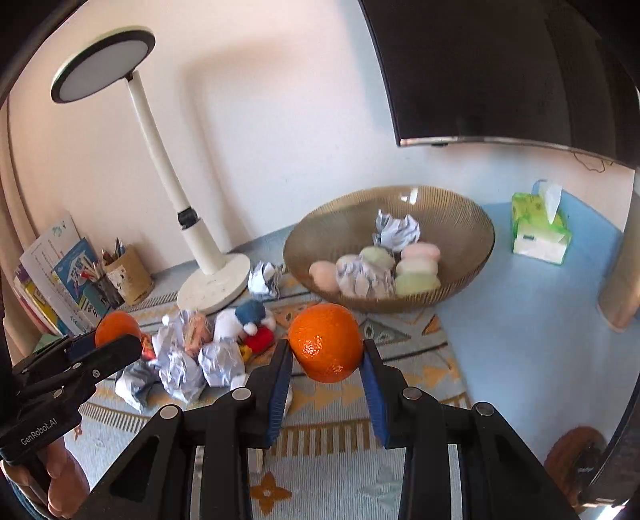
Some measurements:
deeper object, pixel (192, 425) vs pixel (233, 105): pixel (233, 105)
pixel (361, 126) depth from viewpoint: 34.4 cm
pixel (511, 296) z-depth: 24.1 cm
